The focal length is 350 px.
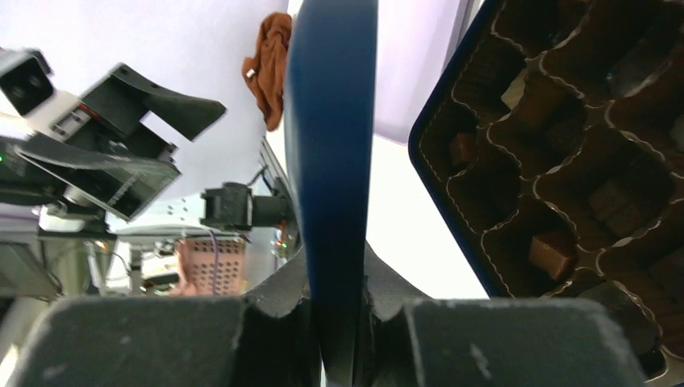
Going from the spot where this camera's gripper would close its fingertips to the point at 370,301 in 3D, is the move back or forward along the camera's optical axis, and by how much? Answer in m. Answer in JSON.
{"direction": "back", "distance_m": 0.076}

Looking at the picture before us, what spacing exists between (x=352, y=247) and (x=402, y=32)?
0.348 meters

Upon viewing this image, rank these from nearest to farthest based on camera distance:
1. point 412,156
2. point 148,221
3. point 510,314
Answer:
1. point 510,314
2. point 412,156
3. point 148,221

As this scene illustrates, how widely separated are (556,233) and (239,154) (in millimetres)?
858

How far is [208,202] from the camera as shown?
0.622m

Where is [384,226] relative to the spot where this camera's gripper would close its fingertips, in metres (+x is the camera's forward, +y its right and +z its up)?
(0.225, 0.049, -0.018)

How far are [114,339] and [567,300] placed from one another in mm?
44

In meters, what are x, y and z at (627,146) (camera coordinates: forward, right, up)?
(0.151, 0.125, 0.021)

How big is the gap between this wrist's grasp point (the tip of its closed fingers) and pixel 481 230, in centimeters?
9.7

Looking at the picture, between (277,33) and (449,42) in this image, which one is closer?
(449,42)

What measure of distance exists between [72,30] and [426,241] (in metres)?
0.805

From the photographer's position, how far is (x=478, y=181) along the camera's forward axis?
0.219 m

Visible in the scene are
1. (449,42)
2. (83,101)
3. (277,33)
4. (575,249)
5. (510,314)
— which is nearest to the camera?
(510,314)

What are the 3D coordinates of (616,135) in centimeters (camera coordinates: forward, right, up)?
(14.7, 11.8, 2.5)

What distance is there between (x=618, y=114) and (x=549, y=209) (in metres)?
0.054

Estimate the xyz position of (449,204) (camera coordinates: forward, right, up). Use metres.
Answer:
(0.216, 0.068, -0.006)

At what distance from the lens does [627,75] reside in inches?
6.60

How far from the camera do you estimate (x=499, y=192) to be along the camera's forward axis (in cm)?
21.4

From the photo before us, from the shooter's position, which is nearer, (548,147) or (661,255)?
(661,255)

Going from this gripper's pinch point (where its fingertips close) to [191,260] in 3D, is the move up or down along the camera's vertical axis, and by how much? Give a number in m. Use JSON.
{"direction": "down", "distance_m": 0.161}

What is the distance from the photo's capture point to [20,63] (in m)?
0.290

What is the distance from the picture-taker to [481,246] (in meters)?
0.194

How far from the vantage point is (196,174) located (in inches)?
36.16

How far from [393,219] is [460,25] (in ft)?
0.614

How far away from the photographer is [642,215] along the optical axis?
0.150m

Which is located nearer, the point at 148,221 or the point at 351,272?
the point at 351,272

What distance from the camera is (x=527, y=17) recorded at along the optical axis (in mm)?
191
